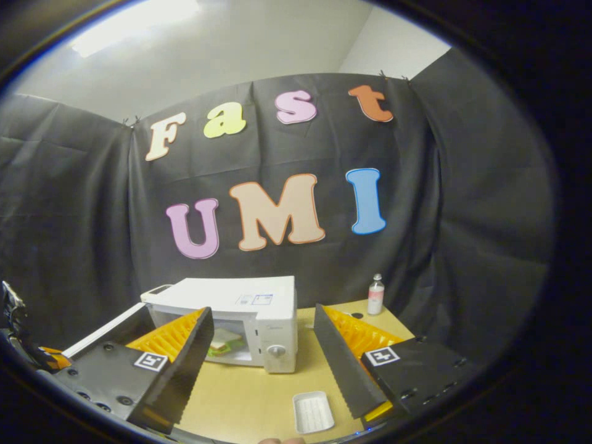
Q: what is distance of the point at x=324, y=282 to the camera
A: 84.2 centimetres
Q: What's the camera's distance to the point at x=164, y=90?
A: 88.4 centimetres
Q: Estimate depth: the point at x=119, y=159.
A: 80.3 centimetres
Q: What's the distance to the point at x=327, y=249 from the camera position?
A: 84.2 centimetres
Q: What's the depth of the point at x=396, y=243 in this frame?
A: 84.4 centimetres
